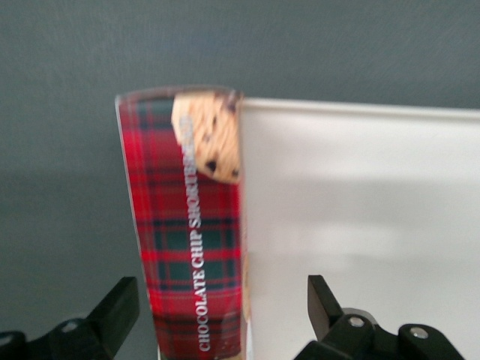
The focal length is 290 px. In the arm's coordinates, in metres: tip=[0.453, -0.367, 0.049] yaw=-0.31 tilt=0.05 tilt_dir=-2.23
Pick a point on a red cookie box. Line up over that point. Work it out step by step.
Red cookie box: pixel (188, 225)
Going straight down, the gripper lands at: (220, 277)
Error right in the image ≈ -0.012 m
Error up in the image ≈ 0.039 m
Image right, in the arm's axes = (cos(yaw), sin(yaw)) = (cos(-0.31), sin(-0.31)) = (0.952, -0.305)
Image up, in the arm's axes = (-sin(yaw), cos(yaw)) = (0.305, 0.952)
Move = error right × image right + error up × image up = -0.012 × (0.952, -0.305) + 0.039 × (0.305, 0.952) = (0.000, 0.041) m
New position = tip + move = (0.453, -0.367) + (0.000, 0.041) = (0.453, -0.326) m
Distance to move = √(0.000² + 0.041²) = 0.041 m
Already lined up (within 0.02 m)? 0.041 ≥ 0.02, so no
